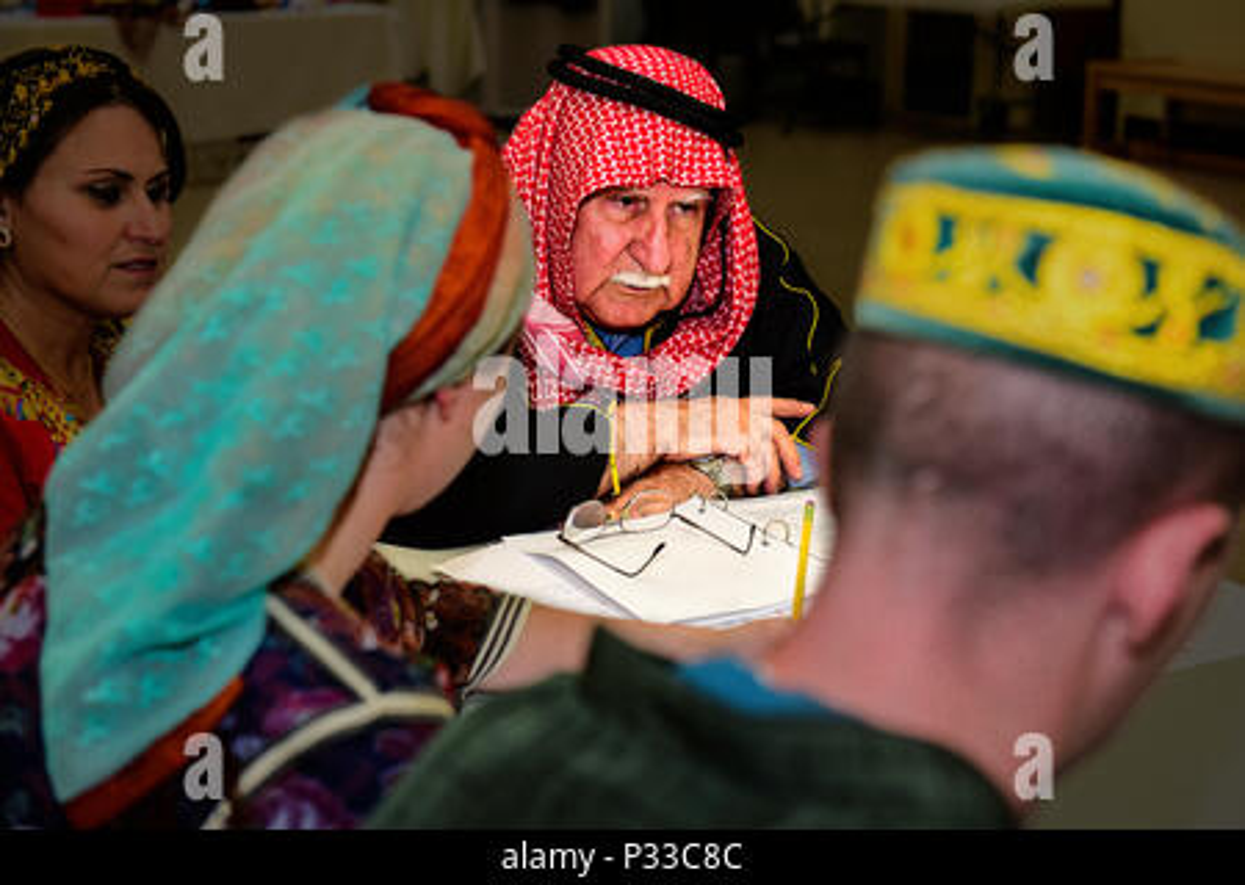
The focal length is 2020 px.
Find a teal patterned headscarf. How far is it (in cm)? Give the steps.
Position in the image: (236, 424)
Edge pixels: (53, 784), (397, 120)
Size in pixels = sqrt((397 - 53)**2 + (784 - 120)**2) = 748 px
Physical size ~ 43.5 cm
Depth = focal length * physical size / size in pixels = 2020 * 43.5 / 748 = 117.5 cm
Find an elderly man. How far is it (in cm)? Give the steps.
Position in the image: (646, 308)
Edge pixels: (618, 501), (673, 53)
Size in pixels = sqrt((673 - 618)**2 + (501 - 53)**2) = 451 px
Physical size ~ 44.2 cm
Depth = focal length * physical size / size in pixels = 2020 * 44.2 / 451 = 198.0 cm
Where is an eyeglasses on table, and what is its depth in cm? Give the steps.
Position in the image: (654, 521)
Edge pixels: (563, 526), (789, 526)
Size in pixels = 789 - 563 = 226 px
Physical size ~ 19.4 cm
Depth = focal length * physical size / size in pixels = 2020 * 19.4 / 226 = 173.4 cm
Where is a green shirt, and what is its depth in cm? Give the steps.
Position in the image: (676, 764)
Edge pixels: (427, 753), (997, 792)
Size in pixels = sqrt((997 - 427)**2 + (792 - 753)**2) = 571 px
Physical size ~ 29.1 cm
Depth = focal length * physical size / size in pixels = 2020 * 29.1 / 571 = 102.9 cm
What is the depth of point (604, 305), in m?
1.987
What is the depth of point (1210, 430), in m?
1.033
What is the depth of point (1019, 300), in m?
1.024
